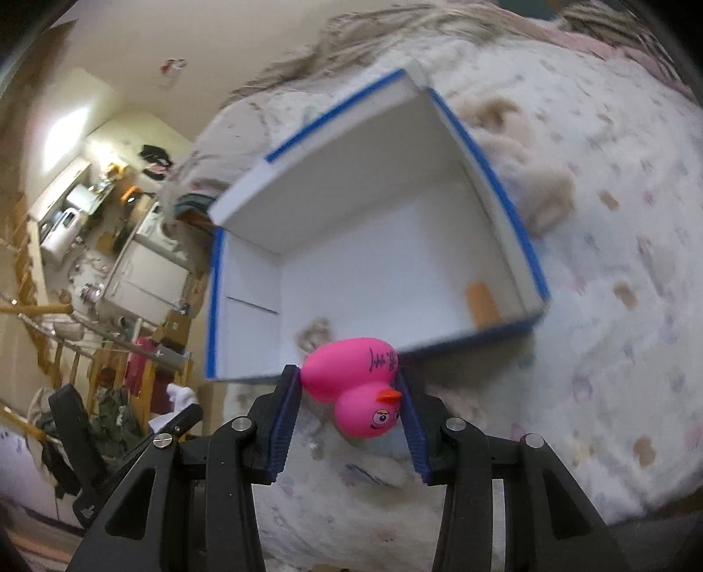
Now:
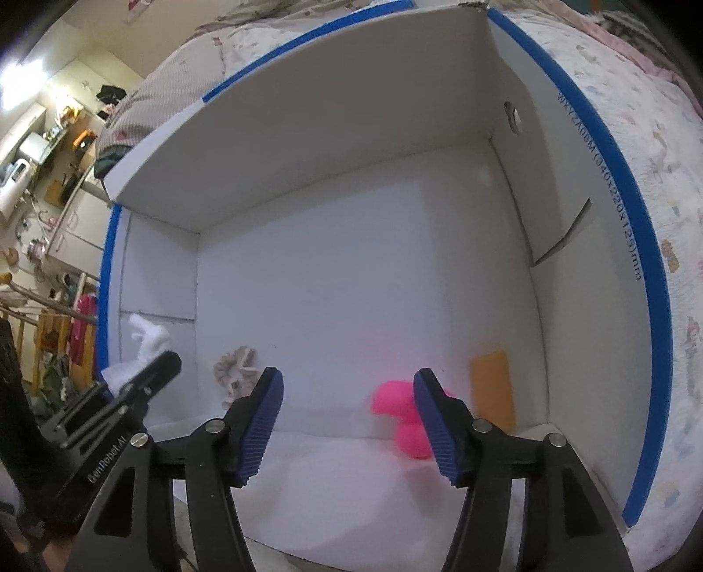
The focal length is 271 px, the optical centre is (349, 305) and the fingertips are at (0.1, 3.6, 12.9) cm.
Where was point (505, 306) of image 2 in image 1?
[480, 258]
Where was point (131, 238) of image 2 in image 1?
[233, 252]
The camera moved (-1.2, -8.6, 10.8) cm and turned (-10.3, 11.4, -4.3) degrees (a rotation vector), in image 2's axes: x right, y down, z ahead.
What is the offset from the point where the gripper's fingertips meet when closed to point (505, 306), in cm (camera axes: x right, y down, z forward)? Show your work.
Match in image 1: (480, 258)
Lens distortion: significant, but it mostly cancels in the depth
Corrected for the turn = (480, 258) rotated by (10.3, -11.4, 4.3) degrees = (427, 219)
Disparity in y = 219 - 306 = -87 px
Pixels from centre = 219 - 305 = -86 px
Depth = (focal length * move down - pixels from centre * move ahead) / disparity = (271 * (-8.6) - (-86) * 10.8) / (-87) = (-2330.6 - (-928.8)) / (-87) = -1401.8 / (-87) = 16.1 cm
Right of the camera ≈ 10.5 cm
Down from the camera ≈ 0.0 cm
Offset = (right, down, depth) - fingertips = (10.5, 0.0, 16.1) - (0.1, 3.6, 12.9) = (10.4, -3.6, 3.2) cm
Is that point where the fingertips would close? no
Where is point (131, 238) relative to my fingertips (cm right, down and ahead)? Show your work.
Match in image 1: (233, 252)
Lens distortion: too large to triangulate
Depth by eye ≈ 19.7 cm
Right of the camera ≈ -21.6 cm
Down from the camera ≈ -6.6 cm
Offset = (right, down, depth) - fingertips = (-21.6, -6.6, 19.7) - (0.1, 3.6, 12.9) = (-21.7, -10.2, 6.8) cm
Is that point where the fingertips would close? no
